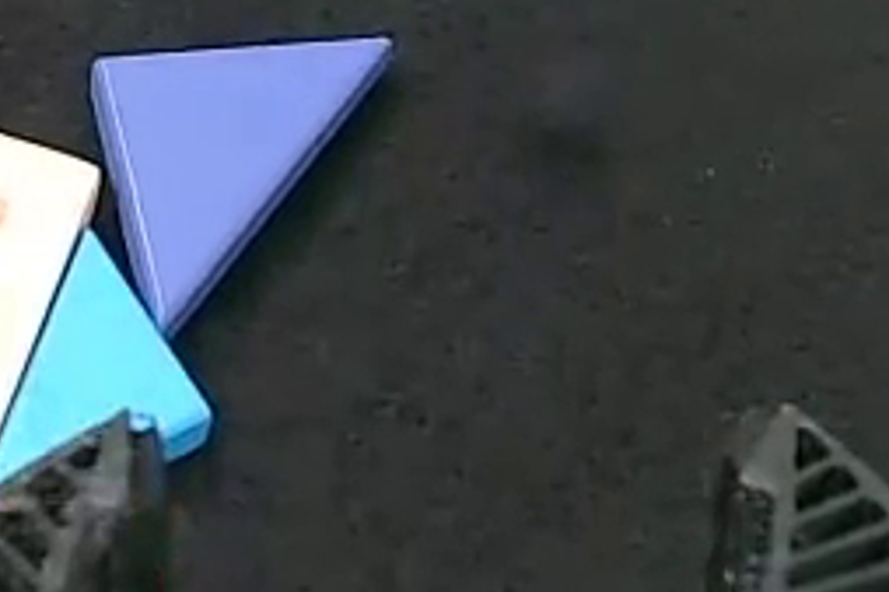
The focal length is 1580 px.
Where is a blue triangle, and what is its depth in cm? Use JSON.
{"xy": [96, 380], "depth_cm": 19.7}
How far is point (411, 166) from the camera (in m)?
0.23
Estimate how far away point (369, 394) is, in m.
0.21
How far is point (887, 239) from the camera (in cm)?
24.1
